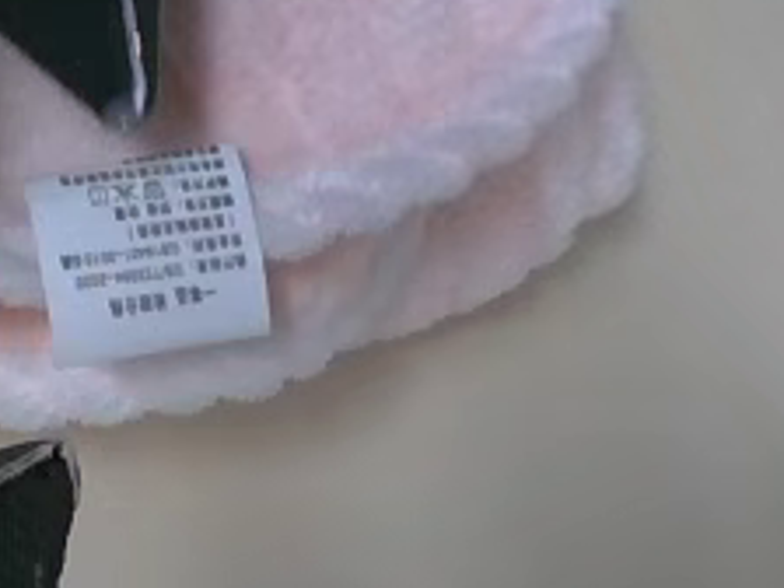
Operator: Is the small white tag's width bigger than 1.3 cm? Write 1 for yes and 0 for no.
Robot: 1
